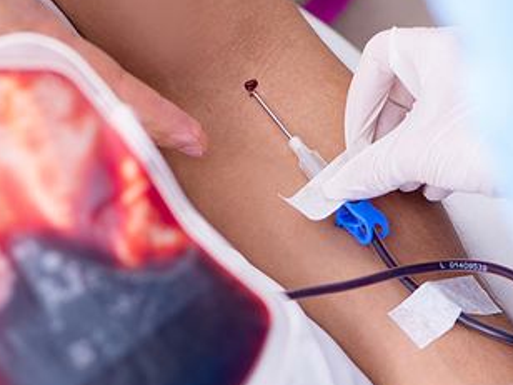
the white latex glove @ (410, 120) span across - 8.0 centimetres
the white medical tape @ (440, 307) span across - 2.5 centimetres
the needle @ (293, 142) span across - 0.6 centimetres
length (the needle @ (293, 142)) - 6.1 centimetres
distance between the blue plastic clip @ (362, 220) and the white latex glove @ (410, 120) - 5.7 centimetres
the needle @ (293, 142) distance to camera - 31.9 centimetres
